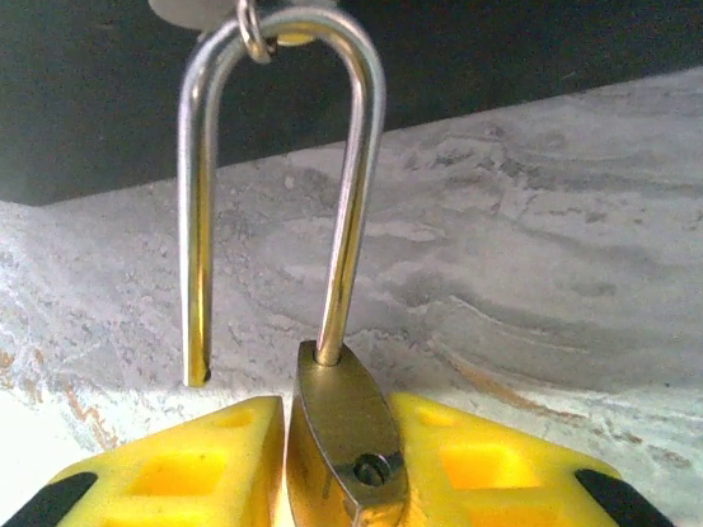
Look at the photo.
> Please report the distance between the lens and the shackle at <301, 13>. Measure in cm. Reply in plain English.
I'd say 4.8 cm.
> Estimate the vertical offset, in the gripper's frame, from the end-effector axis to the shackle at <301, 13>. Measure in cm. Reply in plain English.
Move 7.0 cm up.
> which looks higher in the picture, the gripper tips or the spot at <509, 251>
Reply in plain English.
In the picture, the spot at <509, 251> appears higher than the gripper tips.
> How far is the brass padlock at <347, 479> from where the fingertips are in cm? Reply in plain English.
Distance is 2.8 cm.
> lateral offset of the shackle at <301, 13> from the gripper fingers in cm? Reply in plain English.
Approximately 0.3 cm left.
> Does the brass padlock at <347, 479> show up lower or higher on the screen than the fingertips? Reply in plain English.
The brass padlock at <347, 479> is lower in the 2D image.
